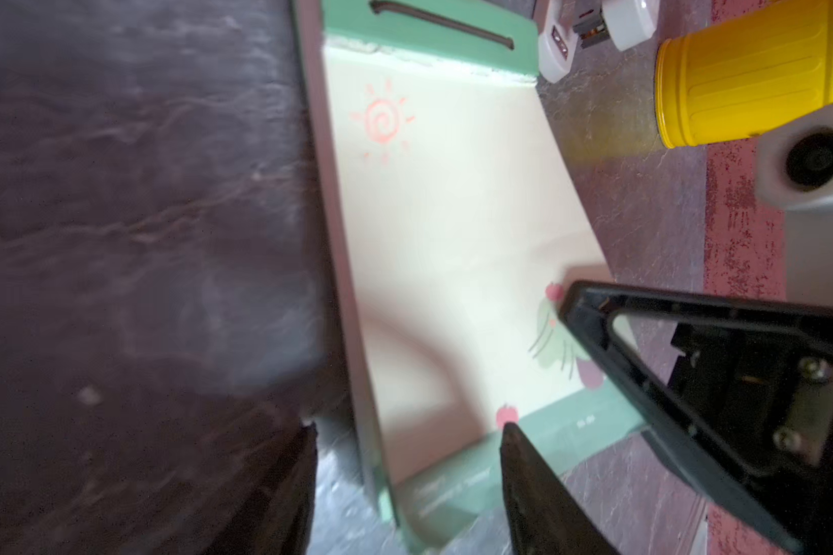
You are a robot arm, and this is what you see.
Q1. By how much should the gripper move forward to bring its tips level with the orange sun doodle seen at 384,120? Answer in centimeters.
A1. 3.5 cm.

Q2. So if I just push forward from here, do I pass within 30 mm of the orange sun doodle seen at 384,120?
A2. No.

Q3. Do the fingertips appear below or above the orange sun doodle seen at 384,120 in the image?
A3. Below.

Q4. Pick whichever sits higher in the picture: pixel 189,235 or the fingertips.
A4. Pixel 189,235.

